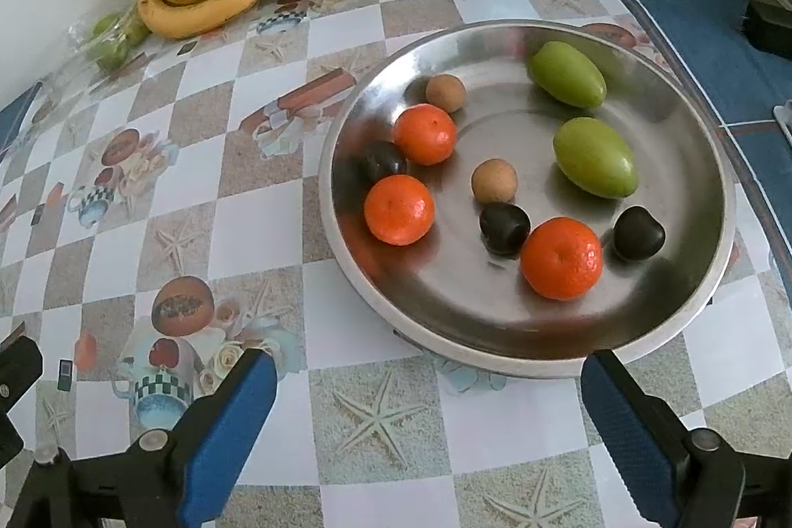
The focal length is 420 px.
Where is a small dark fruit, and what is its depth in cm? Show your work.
Pixel: (504, 225)
Opposite edges: (504, 203), (504, 255)
Size in pixels = 255 - 203 = 52 px
Actual size ≈ 2.7 cm
Depth = focal length × actual size / size in pixels = 420 × 2.7 / 52 = 21.8 cm
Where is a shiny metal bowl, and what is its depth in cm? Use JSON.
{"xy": [467, 305], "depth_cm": 21.2}
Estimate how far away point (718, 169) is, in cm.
19.4
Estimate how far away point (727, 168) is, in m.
0.192
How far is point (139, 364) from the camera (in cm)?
21.8
